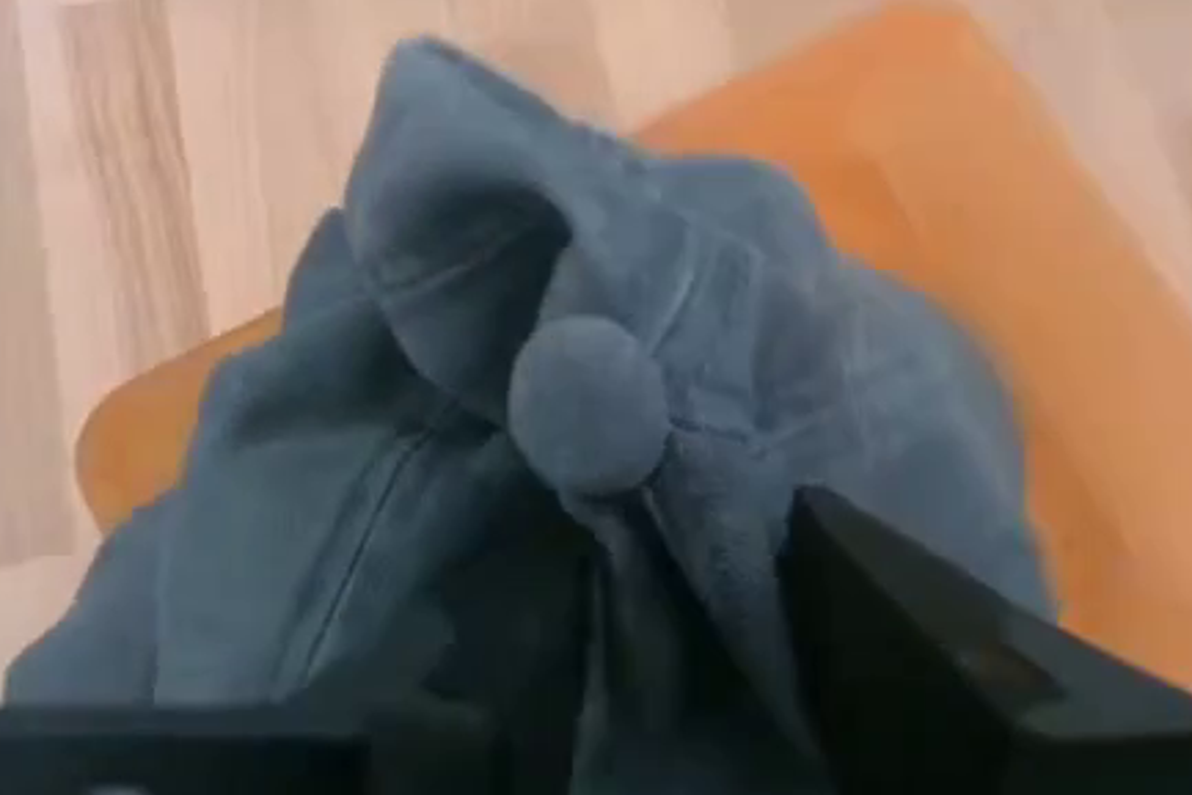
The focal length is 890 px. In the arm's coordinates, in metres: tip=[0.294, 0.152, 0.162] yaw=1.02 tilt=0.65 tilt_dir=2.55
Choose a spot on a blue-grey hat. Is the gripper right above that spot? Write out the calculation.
Blue-grey hat: at (565, 449)
Going straight down, the gripper lands at: (700, 533)
Error right in the image ≈ -0.016 m
Error up in the image ≈ 0.004 m
Image right, in the arm's axes = (cos(yaw), sin(yaw)) = (cos(1.02), sin(1.02)) = (0.523, 0.852)
Image up, in the arm's axes = (-sin(yaw), cos(yaw)) = (-0.852, 0.523)
Move = error right × image right + error up × image up = -0.016 × (0.523, 0.852) + 0.004 × (-0.852, 0.523) = (-0.012, -0.012) m
Target = tip + move = (0.294, 0.152) + (-0.012, -0.012) = (0.282, 0.140) m
Distance to move = √((-0.012)² + (-0.012)²) = 0.017 m
Lined up (within 0.02 m)? 0.017 < 0.02, so yes
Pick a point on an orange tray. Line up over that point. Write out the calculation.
Orange tray: at (1113, 364)
Going straight down, the gripper lands at: (700, 533)
Error right in the image ≈ 0.162 m
Error up in the image ≈ 0.077 m
Image right, in the arm's axes = (cos(yaw), sin(yaw)) = (cos(1.02), sin(1.02)) = (0.523, 0.852)
Image up, in the arm's axes = (-sin(yaw), cos(yaw)) = (-0.852, 0.523)
Move = error right × image right + error up × image up = 0.162 × (0.523, 0.852) + 0.077 × (-0.852, 0.523) = (0.019, 0.178) m
Target = tip + move = (0.294, 0.152) + (0.019, 0.178) = (0.313, 0.330) m
Distance to move = √(0.019² + 0.178²) = 0.179 m
Already lined up (within 0.02 m)? 0.179 ≥ 0.02, so no
